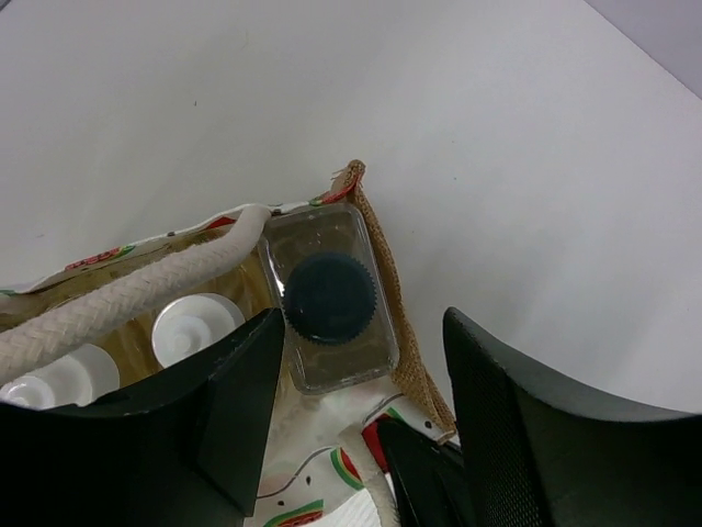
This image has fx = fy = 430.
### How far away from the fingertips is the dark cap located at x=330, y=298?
Estimated at 13 millimeters.

